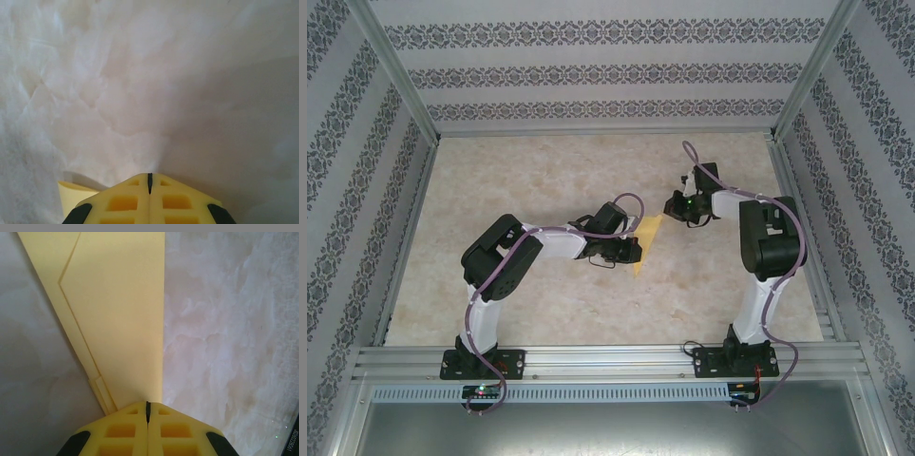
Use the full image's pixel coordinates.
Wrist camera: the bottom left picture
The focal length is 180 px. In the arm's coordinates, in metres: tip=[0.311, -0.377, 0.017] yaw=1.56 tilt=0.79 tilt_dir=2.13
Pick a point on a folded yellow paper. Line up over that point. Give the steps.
Folded yellow paper: at (116, 316)
Spot straight below the gripper: (143, 410)
Gap right in the image ≈ -0.019 m
Gap up in the image ≈ 0.048 m
Image right, in the arm's axes = (cos(yaw), sin(yaw)) = (cos(1.56), sin(1.56)) = (0.011, 1.000)
Image up, in the arm's axes = (-sin(yaw), cos(yaw)) = (-1.000, 0.011)
Move = gap right × image right + gap up × image up = -0.019 × (0.011, 1.000) + 0.048 × (-1.000, 0.011) = (-0.048, -0.018) m
Goal = tip + move = (0.311, -0.377) + (-0.048, -0.018) = (0.263, -0.395) m
Length of the move = √((-0.048)² + (-0.018)²) = 0.051 m
Lined up to begin with (within 0.02 m)? 0.051 ≥ 0.02, so no
